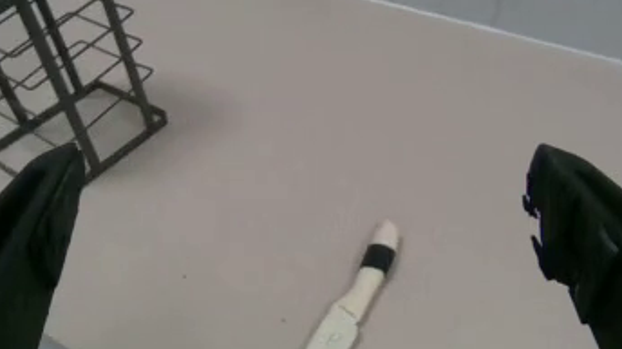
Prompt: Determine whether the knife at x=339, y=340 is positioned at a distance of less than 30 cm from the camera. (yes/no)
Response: No.

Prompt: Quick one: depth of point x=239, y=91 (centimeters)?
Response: The camera is 65.5 cm from point x=239, y=91.

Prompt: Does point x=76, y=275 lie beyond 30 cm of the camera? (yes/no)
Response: Yes.

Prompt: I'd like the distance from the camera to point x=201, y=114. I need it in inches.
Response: Its depth is about 24.6 in.

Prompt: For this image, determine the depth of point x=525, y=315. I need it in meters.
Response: I'd say 0.454 m.

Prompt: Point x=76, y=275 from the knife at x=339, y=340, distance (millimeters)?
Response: That's roughly 221 mm.

